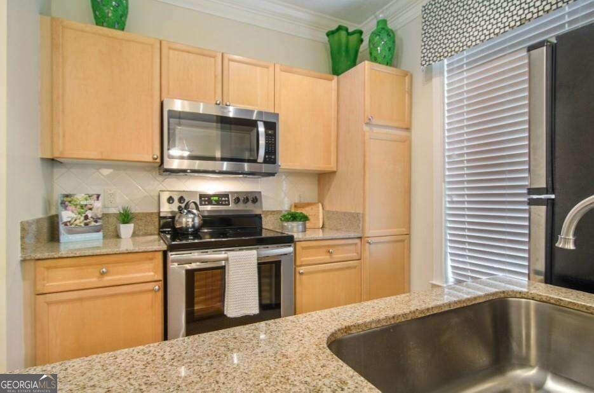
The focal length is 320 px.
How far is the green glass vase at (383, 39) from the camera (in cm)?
258.0
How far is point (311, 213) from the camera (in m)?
2.88
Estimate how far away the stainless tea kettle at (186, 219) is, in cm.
226.0
